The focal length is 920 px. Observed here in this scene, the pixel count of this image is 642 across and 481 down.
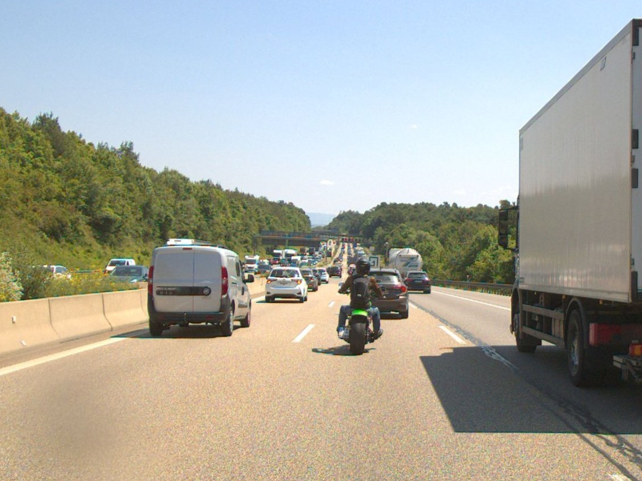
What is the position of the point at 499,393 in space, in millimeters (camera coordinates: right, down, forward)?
(2174, 1781, 11108)

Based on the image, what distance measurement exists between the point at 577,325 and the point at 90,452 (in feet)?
22.6

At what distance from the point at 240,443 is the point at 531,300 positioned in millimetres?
9269

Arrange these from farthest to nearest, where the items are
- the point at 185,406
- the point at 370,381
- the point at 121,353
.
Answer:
the point at 121,353 → the point at 370,381 → the point at 185,406

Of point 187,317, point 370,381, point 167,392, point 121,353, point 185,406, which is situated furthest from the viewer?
point 187,317

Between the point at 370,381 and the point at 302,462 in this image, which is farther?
the point at 370,381

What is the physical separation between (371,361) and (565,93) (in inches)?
202

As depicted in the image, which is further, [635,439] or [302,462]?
[635,439]

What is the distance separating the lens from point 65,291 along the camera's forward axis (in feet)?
69.0

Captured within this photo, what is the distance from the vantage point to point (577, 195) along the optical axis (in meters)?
11.8

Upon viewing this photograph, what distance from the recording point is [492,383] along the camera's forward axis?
39.9ft

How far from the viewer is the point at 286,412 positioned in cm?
977

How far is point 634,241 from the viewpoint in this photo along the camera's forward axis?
9.10 meters

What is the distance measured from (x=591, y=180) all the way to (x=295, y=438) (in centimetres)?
512

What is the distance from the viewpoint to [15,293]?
57.3 feet

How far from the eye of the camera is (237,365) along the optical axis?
14.3m

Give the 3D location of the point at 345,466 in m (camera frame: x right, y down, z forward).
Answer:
(0.19, 1.67, 7.12)

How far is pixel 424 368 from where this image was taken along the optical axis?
14.0 m

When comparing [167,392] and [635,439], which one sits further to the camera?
[167,392]

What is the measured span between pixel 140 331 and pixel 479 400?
41.5 feet

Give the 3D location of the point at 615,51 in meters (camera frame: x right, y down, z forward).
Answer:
(2.89, -1.77, 8.89)

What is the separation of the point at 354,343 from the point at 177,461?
847 cm

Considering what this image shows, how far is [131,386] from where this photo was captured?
1199 centimetres
